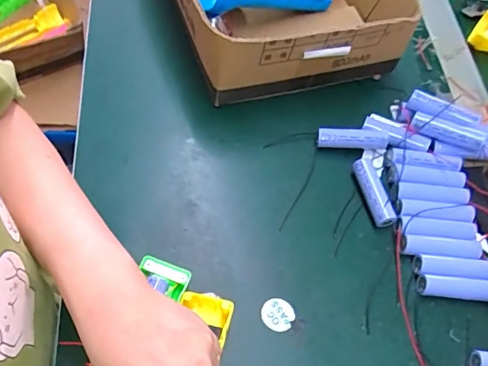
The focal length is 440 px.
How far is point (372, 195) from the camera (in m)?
0.398
